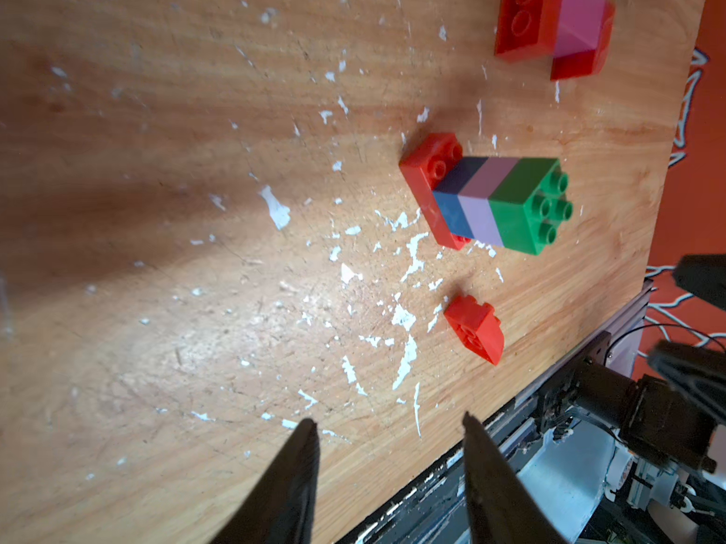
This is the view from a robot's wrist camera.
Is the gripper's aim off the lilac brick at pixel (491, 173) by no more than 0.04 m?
no
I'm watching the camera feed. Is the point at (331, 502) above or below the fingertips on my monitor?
below
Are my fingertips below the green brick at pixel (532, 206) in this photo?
yes
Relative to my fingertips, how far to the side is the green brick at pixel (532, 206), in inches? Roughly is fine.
3 in to the right
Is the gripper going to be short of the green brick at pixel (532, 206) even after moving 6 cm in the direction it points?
yes
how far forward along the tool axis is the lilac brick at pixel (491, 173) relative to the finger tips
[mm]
about 102 mm
